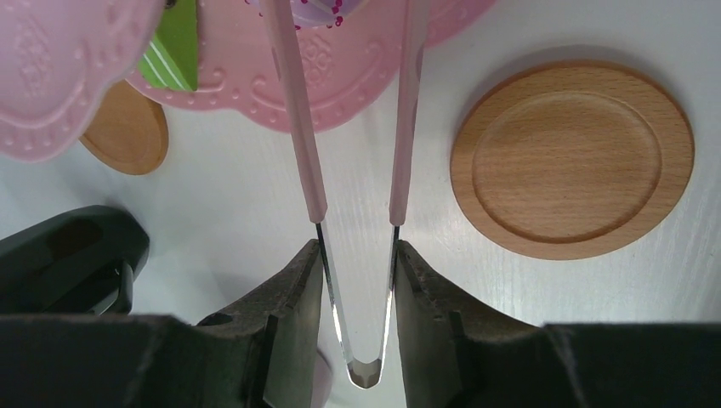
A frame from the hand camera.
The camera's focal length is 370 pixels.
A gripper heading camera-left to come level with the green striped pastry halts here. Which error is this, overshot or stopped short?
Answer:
Stopped short.
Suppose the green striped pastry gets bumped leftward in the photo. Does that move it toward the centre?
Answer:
No.
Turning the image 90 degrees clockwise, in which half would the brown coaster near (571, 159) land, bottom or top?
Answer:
Bottom.
